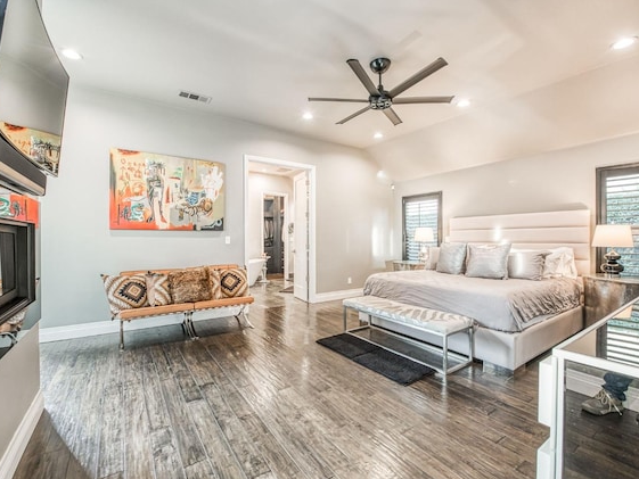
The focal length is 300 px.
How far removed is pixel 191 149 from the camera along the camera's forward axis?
4.22 m

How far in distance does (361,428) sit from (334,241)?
13.2 ft

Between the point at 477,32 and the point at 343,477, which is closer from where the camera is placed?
the point at 343,477

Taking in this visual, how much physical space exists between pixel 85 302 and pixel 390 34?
445cm

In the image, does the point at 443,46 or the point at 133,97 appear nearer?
the point at 443,46

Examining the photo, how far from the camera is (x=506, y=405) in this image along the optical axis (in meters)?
2.18

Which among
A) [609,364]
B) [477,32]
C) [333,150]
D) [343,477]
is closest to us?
[609,364]

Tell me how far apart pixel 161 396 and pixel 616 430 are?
304 cm

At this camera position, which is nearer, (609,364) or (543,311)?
(609,364)

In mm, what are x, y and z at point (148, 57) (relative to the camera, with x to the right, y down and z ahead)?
(-1745, -1858, 2981)

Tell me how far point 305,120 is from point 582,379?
4380mm

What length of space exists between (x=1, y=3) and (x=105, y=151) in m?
2.86

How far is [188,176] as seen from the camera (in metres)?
4.14

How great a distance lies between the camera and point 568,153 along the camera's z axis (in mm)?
4189

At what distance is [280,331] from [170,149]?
2.91m

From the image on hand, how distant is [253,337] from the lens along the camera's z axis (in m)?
3.62

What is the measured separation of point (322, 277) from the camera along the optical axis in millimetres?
5576

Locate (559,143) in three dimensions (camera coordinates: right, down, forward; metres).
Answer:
(3.35, -1.34, 4.21)

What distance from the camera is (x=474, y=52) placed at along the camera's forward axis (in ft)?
9.67

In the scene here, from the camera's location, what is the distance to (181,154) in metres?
4.14

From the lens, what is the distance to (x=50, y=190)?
11.1ft

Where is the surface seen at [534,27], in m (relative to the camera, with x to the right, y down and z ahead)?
(1.85, -1.82, 2.59)

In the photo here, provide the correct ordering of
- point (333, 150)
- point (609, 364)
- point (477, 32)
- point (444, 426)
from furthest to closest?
point (333, 150), point (477, 32), point (444, 426), point (609, 364)
